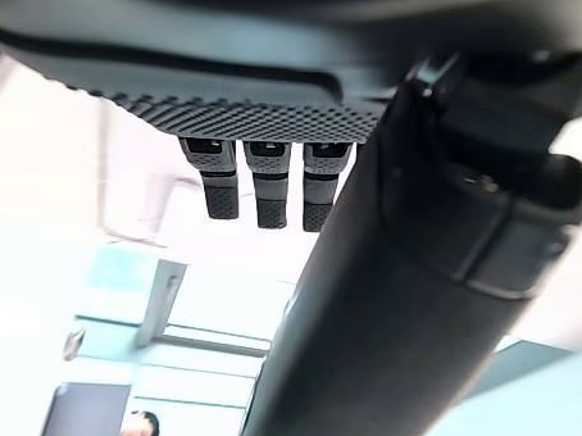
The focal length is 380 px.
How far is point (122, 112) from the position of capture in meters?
0.749

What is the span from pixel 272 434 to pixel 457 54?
0.063 m

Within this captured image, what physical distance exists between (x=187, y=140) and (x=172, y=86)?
78mm

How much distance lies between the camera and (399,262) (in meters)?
0.045

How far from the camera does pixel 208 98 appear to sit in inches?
2.43

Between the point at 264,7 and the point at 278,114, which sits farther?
the point at 278,114

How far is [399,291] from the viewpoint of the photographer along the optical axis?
4.7 centimetres

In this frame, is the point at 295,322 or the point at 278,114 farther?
the point at 278,114

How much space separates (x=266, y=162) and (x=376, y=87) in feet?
0.312

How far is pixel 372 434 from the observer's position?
5.8 centimetres

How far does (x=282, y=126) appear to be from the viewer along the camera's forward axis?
8.9cm

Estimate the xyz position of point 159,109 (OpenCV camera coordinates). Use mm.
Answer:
(-26, -21, 80)

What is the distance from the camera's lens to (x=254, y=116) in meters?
0.085

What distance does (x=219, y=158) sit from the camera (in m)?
0.146

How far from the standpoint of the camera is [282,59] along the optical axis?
5.1cm

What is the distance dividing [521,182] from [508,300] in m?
0.014

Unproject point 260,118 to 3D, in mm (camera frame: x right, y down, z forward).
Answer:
(-6, -22, 86)

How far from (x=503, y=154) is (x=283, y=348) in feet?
0.133

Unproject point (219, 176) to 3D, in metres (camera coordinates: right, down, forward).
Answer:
(-0.029, -0.017, 0.159)
